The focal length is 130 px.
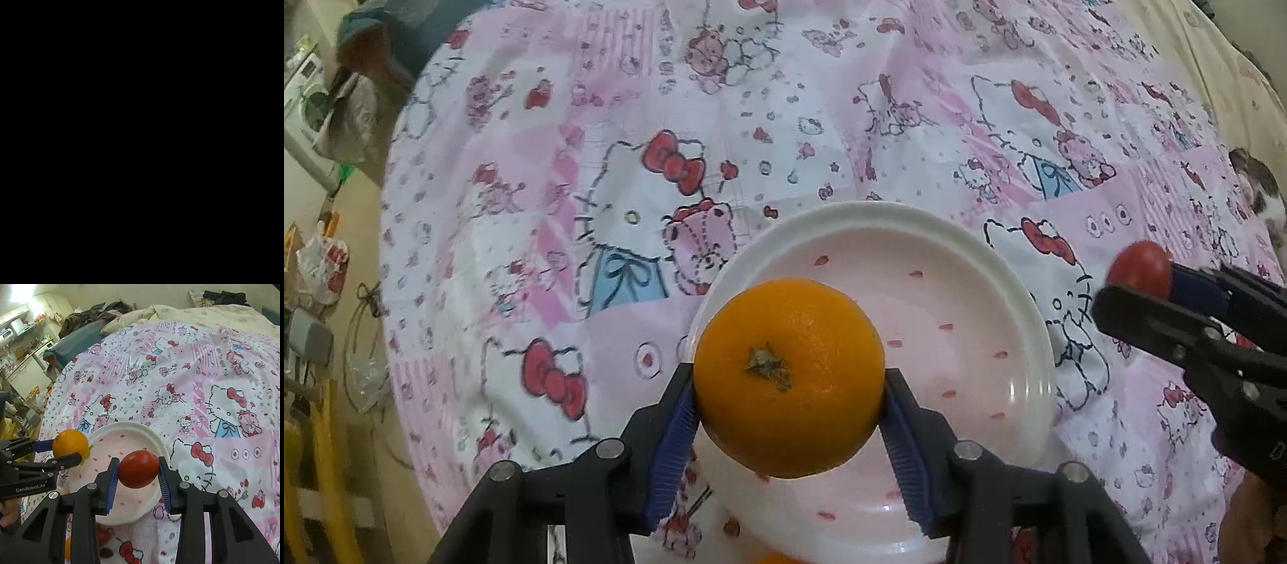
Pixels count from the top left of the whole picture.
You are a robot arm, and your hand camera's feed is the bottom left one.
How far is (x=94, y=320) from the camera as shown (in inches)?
23.81

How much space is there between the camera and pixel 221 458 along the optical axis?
0.590 feet

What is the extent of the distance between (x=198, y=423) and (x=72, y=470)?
0.27 metres

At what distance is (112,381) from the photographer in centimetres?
41.3

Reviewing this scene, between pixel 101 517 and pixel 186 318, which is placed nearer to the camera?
pixel 101 517

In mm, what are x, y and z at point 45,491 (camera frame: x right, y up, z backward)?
(-97, -68, -99)

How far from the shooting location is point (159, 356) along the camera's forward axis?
381 mm

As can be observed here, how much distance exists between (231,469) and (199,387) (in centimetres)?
20.3

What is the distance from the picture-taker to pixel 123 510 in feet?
0.59

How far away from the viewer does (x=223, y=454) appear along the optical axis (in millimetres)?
182

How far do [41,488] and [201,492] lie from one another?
141mm

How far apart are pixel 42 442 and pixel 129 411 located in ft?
0.63

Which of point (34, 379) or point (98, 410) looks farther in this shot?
point (34, 379)

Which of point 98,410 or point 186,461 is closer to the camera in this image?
point 186,461

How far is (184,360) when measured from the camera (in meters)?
0.34

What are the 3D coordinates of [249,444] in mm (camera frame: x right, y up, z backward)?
(187, -33, -168)

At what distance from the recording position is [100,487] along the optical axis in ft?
0.24

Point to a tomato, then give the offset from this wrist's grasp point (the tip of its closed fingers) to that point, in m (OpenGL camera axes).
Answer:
(138,468), offset (0.000, 0.006, 0.033)
